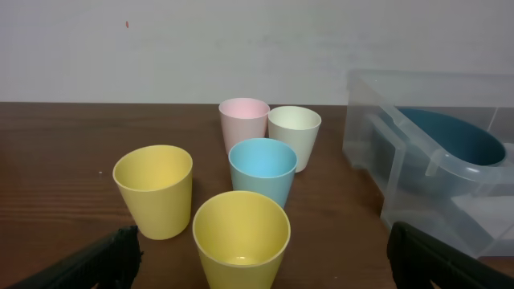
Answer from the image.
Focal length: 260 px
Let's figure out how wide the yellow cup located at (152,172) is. 6.4 cm wide.
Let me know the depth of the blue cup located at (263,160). About 32.2 cm from the camera.
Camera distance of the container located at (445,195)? Looks like 24.4 cm.
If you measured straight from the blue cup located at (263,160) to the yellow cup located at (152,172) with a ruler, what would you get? Looks like 12.8 cm.
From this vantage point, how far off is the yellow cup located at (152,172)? The depth is 29.3 cm.
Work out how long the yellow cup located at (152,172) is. That's around 10.0 cm.
